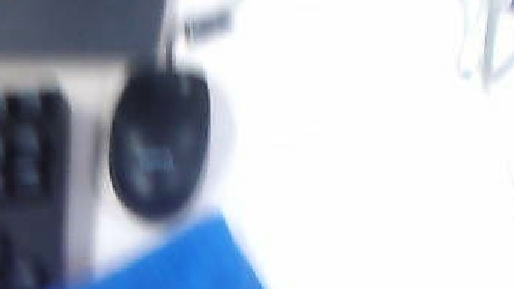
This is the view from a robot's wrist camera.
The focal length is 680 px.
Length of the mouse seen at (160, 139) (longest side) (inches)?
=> 3.8
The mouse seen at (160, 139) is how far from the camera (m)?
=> 0.405
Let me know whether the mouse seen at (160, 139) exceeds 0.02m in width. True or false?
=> True
